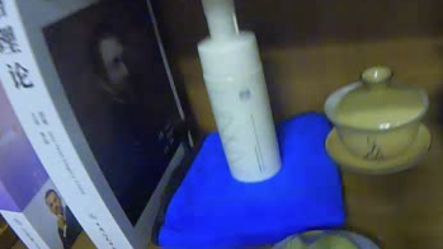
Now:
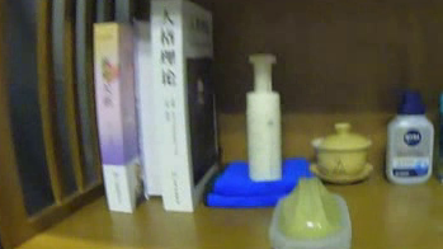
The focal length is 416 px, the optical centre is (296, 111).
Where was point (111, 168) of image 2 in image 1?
[7, 213]
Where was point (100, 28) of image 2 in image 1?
out of view
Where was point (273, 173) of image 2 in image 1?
[264, 168]
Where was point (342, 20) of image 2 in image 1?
out of view
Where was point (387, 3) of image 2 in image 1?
out of view
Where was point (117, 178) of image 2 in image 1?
[21, 225]
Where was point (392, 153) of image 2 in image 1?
out of view
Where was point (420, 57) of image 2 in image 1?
out of view
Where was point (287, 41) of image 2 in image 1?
out of view
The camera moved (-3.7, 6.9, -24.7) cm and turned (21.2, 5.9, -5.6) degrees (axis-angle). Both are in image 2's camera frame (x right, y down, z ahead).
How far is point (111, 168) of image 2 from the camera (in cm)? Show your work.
Match in image 1: (7, 213)
Lens distortion: too large to triangulate
Depth by eye ≈ 41.5 cm
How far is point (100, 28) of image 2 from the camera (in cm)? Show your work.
Match in image 1: out of view, so can't triangulate
Depth by eye ≈ 40.1 cm
